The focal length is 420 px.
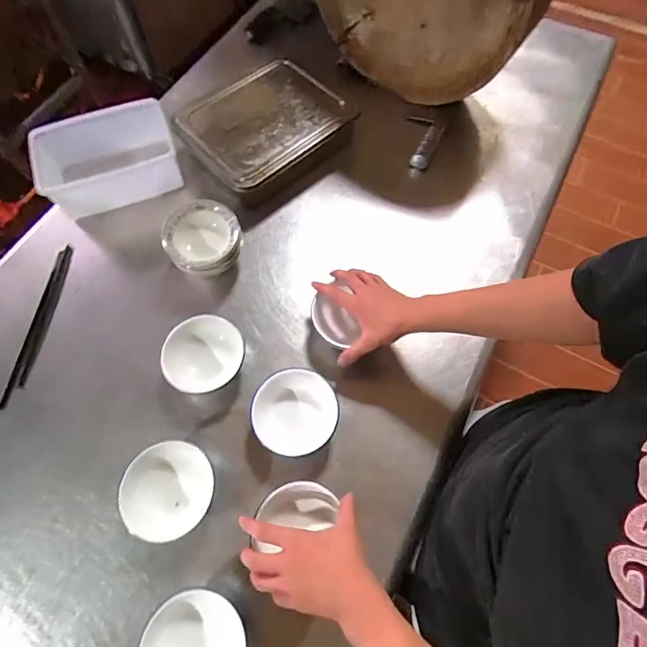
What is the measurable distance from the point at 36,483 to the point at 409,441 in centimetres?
50.0

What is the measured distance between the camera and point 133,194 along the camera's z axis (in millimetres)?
714

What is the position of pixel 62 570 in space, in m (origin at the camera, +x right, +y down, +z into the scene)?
(-0.323, 0.306, 0.516)

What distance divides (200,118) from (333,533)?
68.6cm

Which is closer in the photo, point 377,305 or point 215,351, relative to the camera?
point 377,305

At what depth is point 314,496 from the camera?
52.1 centimetres

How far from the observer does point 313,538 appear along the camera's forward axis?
456mm

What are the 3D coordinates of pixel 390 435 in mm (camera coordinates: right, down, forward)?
(91, 152, 566)

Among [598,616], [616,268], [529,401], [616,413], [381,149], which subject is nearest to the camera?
[598,616]

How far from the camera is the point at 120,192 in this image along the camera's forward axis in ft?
2.308

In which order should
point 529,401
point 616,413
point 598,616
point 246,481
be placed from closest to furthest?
point 598,616
point 616,413
point 529,401
point 246,481

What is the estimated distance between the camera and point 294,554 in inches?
17.64

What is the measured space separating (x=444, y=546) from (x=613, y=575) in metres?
0.258

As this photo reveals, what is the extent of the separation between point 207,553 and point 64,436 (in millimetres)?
251

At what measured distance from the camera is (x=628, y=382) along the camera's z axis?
12.05 inches

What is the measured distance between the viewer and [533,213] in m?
0.731

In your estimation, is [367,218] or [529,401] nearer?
[529,401]

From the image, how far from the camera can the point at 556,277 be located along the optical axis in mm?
437

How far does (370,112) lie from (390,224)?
225mm

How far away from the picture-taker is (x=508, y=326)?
1.550ft

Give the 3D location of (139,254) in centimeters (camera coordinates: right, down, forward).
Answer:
(-31.6, -11.8, 71.5)

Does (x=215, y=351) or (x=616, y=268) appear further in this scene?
(x=215, y=351)

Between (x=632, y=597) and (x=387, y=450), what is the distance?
1.166 ft
